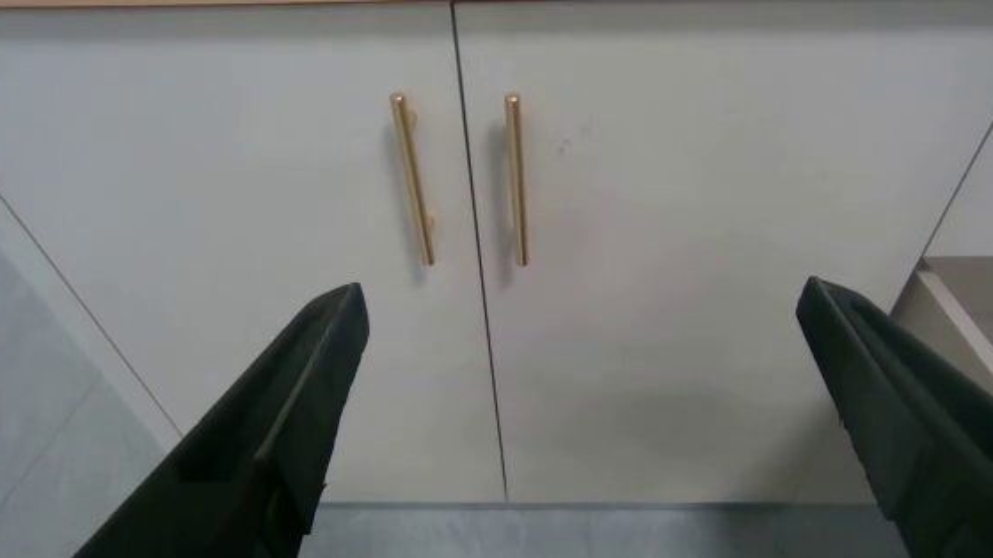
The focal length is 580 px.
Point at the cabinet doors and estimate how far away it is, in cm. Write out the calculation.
Location: (457, 267)
Opposite edges: (50, 261), (475, 251)
Size in the image = √((475 - 50)² + (261 - 251)²) = 425 px
True size ≈ 37.7 cm
Depth = focal length × true size / size in the image = 580 × 37.7 / 425 = 51.4 cm
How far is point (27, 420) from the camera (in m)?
0.537
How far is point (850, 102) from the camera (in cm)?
42.4
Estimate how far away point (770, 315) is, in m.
0.581
